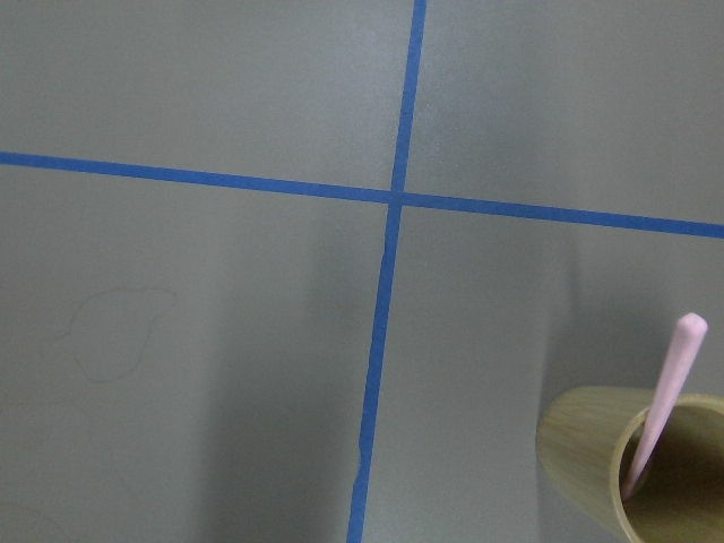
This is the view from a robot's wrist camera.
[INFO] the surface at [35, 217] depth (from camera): 41 cm
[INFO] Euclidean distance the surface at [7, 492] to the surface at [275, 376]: 21 cm
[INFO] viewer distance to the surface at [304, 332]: 38 cm
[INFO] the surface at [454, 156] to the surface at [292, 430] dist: 23 cm
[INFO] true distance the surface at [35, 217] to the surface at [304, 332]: 23 cm
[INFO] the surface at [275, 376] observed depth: 38 cm
